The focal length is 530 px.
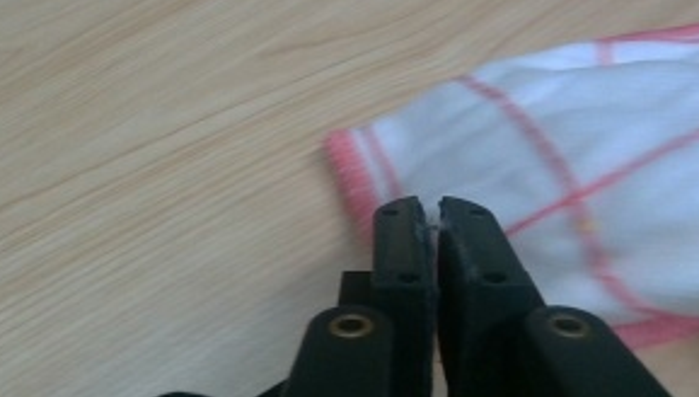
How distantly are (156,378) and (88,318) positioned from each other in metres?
0.026

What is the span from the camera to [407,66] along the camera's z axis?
17.2 cm

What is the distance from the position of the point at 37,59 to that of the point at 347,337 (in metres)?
0.176

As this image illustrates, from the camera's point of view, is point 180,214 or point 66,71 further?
point 66,71

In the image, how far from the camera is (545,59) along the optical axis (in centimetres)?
15.0

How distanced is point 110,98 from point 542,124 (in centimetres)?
13.9

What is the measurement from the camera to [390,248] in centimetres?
8.7

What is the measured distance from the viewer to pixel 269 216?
15.0cm

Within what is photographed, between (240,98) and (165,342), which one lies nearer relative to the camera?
(165,342)

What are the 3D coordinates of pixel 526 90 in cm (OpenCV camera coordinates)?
(4.1, -2.5, 12.1)

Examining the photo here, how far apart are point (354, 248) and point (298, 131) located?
1.70 inches

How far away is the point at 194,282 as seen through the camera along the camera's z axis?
0.466 ft

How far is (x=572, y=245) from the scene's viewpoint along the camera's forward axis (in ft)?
0.308

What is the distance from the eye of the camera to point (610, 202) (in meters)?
0.091

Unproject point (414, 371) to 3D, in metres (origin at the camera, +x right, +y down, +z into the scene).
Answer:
(0.010, 0.026, 0.076)

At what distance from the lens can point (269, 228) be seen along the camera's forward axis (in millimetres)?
148

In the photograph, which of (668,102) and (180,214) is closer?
(668,102)

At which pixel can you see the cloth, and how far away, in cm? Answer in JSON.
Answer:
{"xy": [692, 165], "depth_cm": 8.6}
